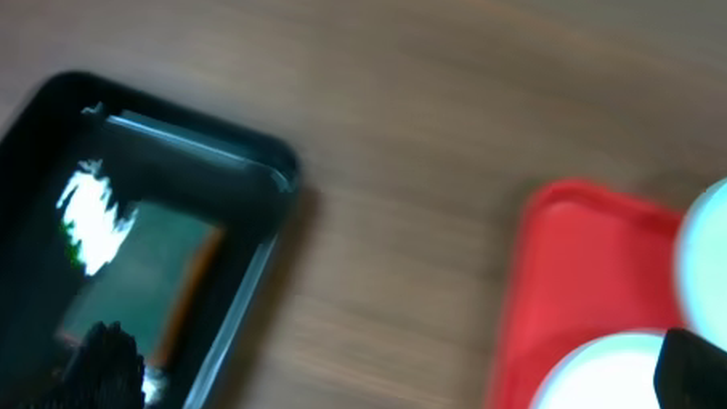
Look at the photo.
Between the black rectangular tray located at (127, 174) and the green sponge located at (143, 262), what's the distance in cm? -> 9 cm.
Please report the distance between the lens and the point at (236, 77). Use cm. -> 43 cm.
I need to know if the black rectangular tray located at (127, 174) is closer than 48 cm to the camera. Answer yes or no. -> Yes.
depth of the green sponge located at (143, 262)
Use cm. -> 33 cm.
What depth does the camera see the red tray located at (535, 303) at in cm? -> 38 cm.
What distance is the point at (276, 175) from the camera at in cm? -> 39 cm.
The point at (572, 292) — depth in cm? -> 38 cm.
distance from camera to the point at (605, 223) in cm? -> 41 cm.
